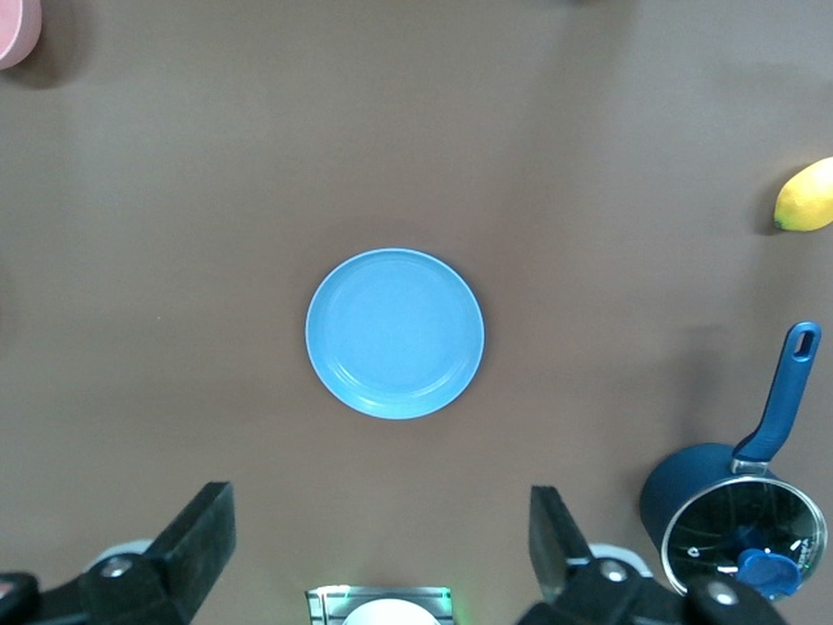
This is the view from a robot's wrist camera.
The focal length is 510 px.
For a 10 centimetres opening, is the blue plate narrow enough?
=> nope
